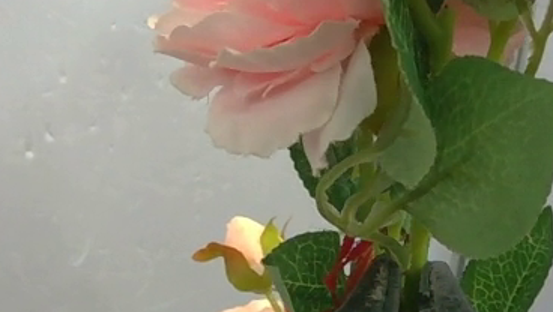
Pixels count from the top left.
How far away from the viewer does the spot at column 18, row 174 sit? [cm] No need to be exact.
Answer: 43
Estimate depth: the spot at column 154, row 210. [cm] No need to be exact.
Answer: 49
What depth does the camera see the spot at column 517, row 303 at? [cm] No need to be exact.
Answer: 13
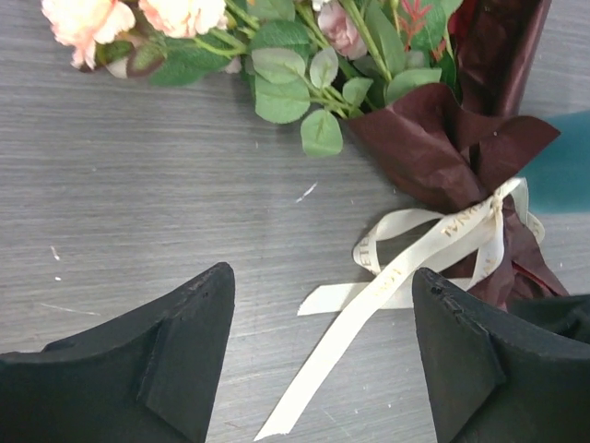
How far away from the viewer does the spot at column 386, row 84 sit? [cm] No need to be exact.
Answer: 28
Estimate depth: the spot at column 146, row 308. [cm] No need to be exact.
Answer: 10
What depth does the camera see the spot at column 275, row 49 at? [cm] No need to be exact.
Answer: 25
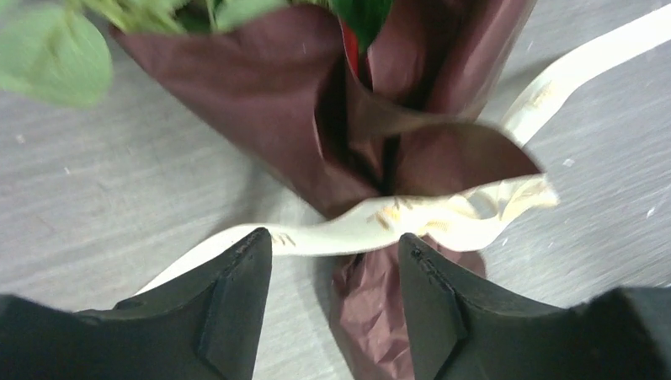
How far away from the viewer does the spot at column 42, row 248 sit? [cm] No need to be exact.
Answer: 19
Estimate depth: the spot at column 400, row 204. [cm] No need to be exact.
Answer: 15
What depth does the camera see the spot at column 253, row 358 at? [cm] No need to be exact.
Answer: 12
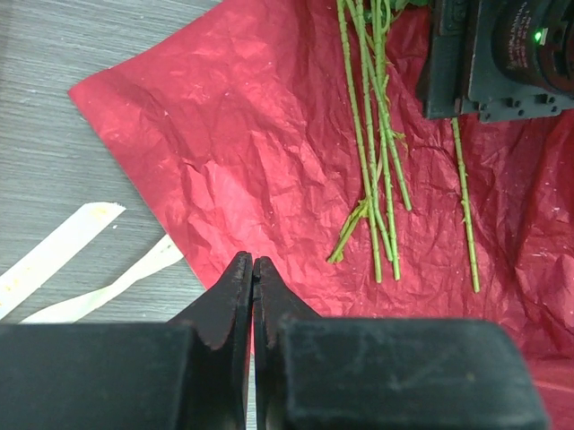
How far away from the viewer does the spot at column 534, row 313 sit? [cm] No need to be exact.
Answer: 39
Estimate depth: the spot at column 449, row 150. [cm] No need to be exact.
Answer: 39
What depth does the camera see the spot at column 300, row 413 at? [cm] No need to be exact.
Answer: 3
